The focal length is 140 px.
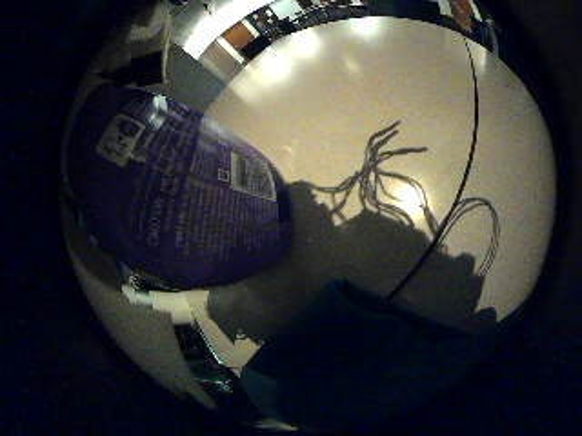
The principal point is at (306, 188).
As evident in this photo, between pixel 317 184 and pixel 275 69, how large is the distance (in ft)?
1.054

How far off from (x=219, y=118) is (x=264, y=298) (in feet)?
1.340

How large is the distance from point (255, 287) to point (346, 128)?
0.529ft

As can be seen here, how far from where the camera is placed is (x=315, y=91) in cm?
15.0

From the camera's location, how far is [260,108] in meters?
0.200

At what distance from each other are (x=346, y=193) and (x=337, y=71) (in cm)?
16.8

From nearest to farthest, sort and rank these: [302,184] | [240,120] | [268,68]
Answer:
[302,184] → [240,120] → [268,68]

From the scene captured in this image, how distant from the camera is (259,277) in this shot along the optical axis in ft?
0.322

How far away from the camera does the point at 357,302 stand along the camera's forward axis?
0.050 meters

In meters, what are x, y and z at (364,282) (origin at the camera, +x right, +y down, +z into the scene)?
(0.034, 0.060, 0.066)

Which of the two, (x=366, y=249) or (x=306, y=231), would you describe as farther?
(x=306, y=231)

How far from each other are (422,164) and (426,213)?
0.033 m

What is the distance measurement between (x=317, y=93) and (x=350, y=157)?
0.103 meters

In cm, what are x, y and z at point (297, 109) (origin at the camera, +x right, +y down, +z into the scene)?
(-1.3, -8.8, 15.1)

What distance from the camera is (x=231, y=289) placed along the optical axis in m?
0.106

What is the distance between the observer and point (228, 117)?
269 millimetres

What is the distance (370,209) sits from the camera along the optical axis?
0.081 m

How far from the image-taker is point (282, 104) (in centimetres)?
17.1

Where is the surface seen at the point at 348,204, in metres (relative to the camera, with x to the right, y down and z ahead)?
(0.027, 0.014, 0.088)

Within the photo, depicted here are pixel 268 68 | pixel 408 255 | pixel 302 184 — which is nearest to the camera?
pixel 408 255

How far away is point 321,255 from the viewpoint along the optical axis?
0.276 feet

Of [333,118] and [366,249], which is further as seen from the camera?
[333,118]

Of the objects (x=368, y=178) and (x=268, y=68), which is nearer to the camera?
(x=368, y=178)
